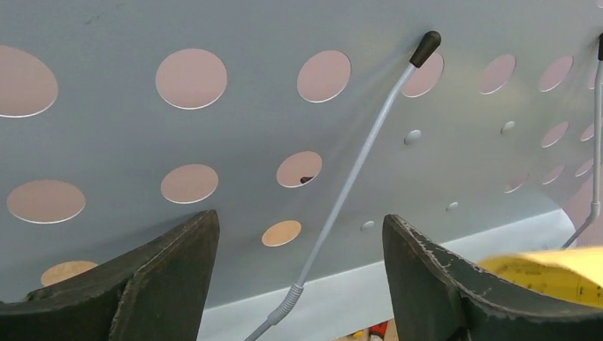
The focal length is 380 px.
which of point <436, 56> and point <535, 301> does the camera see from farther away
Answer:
point <436, 56>
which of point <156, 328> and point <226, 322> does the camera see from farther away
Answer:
point <226, 322>
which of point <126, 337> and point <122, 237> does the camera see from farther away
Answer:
point <122, 237>
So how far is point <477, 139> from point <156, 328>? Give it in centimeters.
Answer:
16.9 centimeters
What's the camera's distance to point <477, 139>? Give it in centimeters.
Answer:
19.3 centimeters
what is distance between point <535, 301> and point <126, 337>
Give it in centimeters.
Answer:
7.8 centimeters
